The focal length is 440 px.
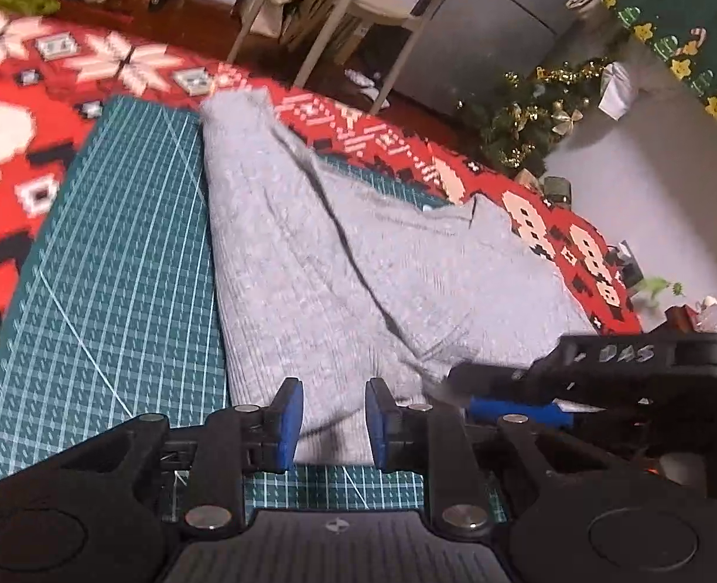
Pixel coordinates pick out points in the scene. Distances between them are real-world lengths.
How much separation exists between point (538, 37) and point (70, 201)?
1.737m

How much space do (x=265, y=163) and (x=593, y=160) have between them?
143.1 centimetres

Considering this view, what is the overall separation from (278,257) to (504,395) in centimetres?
13.0

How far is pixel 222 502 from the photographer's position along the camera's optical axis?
62mm

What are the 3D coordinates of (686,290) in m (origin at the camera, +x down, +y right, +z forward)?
(-0.002, 0.915, 0.961)

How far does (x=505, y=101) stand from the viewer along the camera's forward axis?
1.459 meters

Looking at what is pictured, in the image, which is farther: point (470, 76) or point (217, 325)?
point (470, 76)

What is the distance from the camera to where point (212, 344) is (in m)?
0.197

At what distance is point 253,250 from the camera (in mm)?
213

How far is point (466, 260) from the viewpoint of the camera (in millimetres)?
309

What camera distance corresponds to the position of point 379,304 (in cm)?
24.5

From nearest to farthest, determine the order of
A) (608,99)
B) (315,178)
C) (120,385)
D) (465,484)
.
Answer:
(465,484)
(120,385)
(315,178)
(608,99)

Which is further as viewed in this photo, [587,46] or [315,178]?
[587,46]

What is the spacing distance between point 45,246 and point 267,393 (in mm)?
133

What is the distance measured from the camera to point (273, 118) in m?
0.286

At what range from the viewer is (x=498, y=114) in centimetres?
147.1

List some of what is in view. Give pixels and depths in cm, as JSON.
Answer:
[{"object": "grey knit garment", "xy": [339, 253], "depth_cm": 25.0}, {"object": "green cutting mat", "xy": [117, 288], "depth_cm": 18.5}, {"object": "small tinsel tree", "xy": [532, 114], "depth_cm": 136.1}]

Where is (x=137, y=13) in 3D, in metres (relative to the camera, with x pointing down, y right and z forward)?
(-0.968, -0.755, 1.144)
